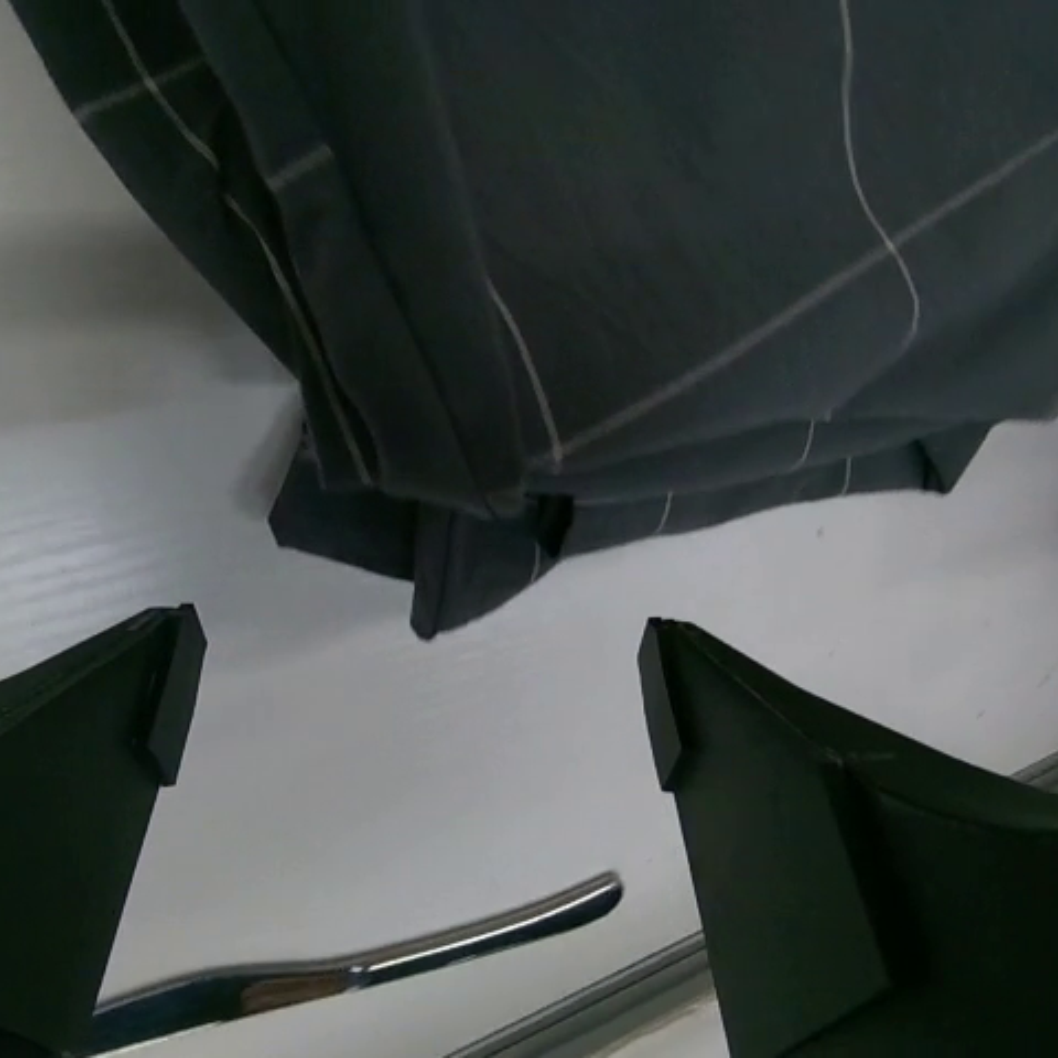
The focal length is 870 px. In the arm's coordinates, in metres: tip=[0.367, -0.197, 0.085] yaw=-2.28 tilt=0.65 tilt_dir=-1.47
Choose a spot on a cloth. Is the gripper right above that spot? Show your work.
Cloth: pixel (598, 274)
Spot straight below the gripper: (299, 509)
Error right in the image ≈ 0.034 m
Error up in the image ≈ 0.058 m
Image right, in the arm's axes = (cos(yaw), sin(yaw)) = (cos(-2.28), sin(-2.28)) = (-0.651, -0.759)
Image up, in the arm's axes = (-sin(yaw), cos(yaw)) = (0.759, -0.651)
Move = error right × image right + error up × image up = 0.034 × (-0.651, -0.759) + 0.058 × (0.759, -0.651) = (0.022, -0.064) m
New position = tip + move = (0.367, -0.197) + (0.022, -0.064) = (0.389, -0.261) m
Length of the move = √(0.022² + (-0.064)²) = 0.068 m
Lined up (within 0.02 m)? 0.068 ≥ 0.02, so no
